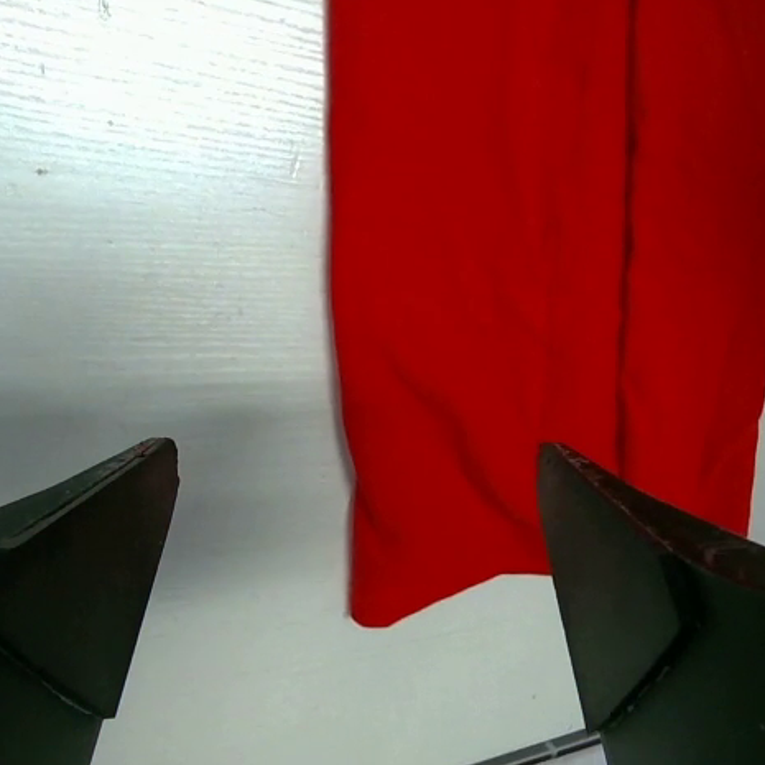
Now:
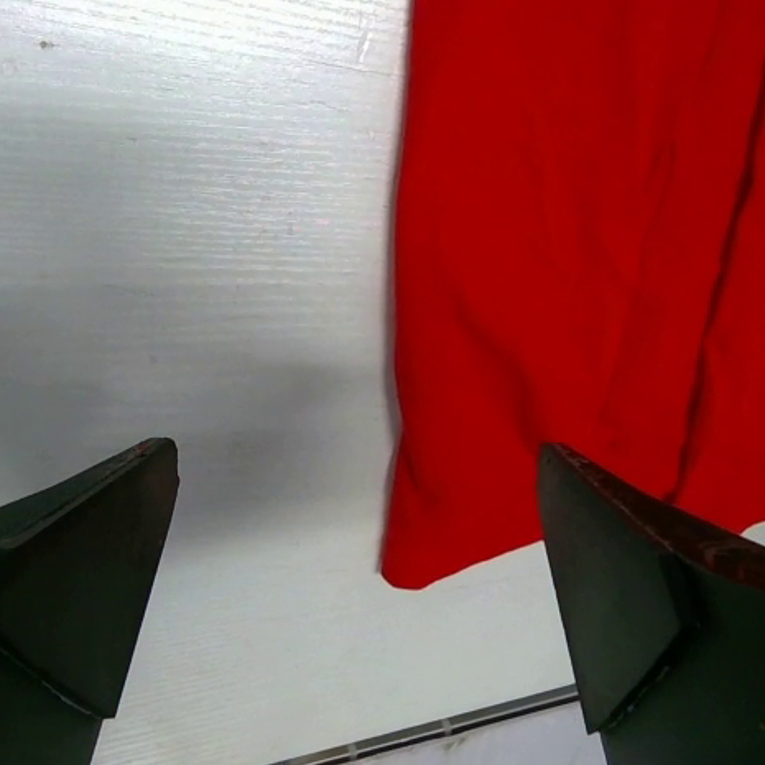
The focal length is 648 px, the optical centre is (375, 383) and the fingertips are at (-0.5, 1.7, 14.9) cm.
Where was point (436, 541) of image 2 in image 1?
[396, 581]
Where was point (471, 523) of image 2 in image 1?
[427, 563]
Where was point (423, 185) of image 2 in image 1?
[352, 271]
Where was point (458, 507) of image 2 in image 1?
[414, 547]
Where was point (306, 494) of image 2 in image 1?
[268, 545]
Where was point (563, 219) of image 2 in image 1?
[476, 290]
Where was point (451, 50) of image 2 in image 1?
[365, 165]
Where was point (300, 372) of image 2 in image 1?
[256, 432]
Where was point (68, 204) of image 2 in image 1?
[55, 295]
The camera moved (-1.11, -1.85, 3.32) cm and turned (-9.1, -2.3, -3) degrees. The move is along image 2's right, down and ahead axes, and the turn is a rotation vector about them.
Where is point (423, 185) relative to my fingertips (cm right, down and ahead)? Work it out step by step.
Same point in image 1: (352, 271)
Lens distortion: small
With the camera's turn undone = (352, 271) rotated by (9.1, 2.3, 3) degrees = (387, 161)
Disparity in x = 387 − 423 = -36 px
Pixels from centre = 387 − 375 = 12 px
Depth = (focal length × move right − pixels from centre × move ahead) / disparity = (648 × (-1.11) − 12 × 3.32) / (-36) = (-719.28 − 39.84) / (-36) = -759.12 / (-36) = 21.1 cm
Right of the camera = (x − centre x) × depth / focal length = (423 − 375) × 21.1 / 648 = 1.6 cm
Down from the camera = (y − centre y) × depth / focal length = (185 − 383) × 21.1 / 648 = -6.4 cm
From the fingertips = (right, down, depth) − fingertips = (1.6, -6.4, 21.1) − (-0.5, 1.7, 14.9) = (2.1, -8.1, 6.2) cm
Would the fingertips close on that exact spot? no
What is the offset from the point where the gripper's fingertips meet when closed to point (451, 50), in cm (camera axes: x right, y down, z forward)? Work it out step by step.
Same point in image 1: (365, 165)
Lens distortion: small
With the camera's turn undone = (365, 165) rotated by (9.1, 2.3, 3) degrees = (406, 43)
Disparity in x = 406 − 451 = -45 px
Pixels from centre = 406 − 375 = 31 px
Depth = (focal length × move right − pixels from centre × move ahead) / disparity = (648 × (-1.11) − 31 × 3.32) / (-45) = (-719.28 − 102.92) / (-45) = -822.2 / (-45) = 18.3 cm
Right of the camera = (x − centre x) × depth / focal length = (451 − 375) × 18.3 / 648 = 2.1 cm
Down from the camera = (y − centre y) × depth / focal length = (50 − 383) × 18.3 / 648 = -9.4 cm
From the fingertips = (right, down, depth) − fingertips = (2.1, -9.4, 18.3) − (-0.5, 1.7, 14.9) = (2.6, -11.1, 3.4) cm
Would the fingertips close on that exact spot? no
